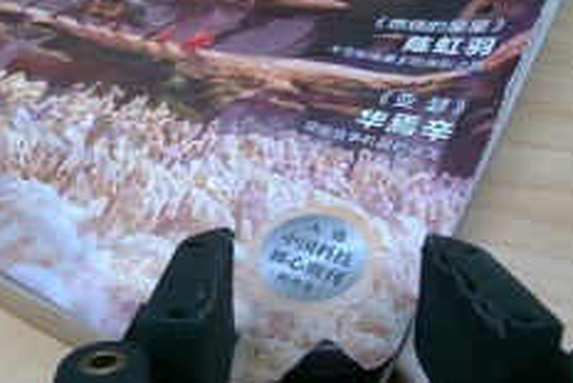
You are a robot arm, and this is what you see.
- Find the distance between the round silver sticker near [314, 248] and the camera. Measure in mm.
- 105 mm
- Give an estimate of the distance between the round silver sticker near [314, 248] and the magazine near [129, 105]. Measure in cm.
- 8.1 cm
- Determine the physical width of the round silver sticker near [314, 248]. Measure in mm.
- 21 mm
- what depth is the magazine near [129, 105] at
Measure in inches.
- 6.0 in
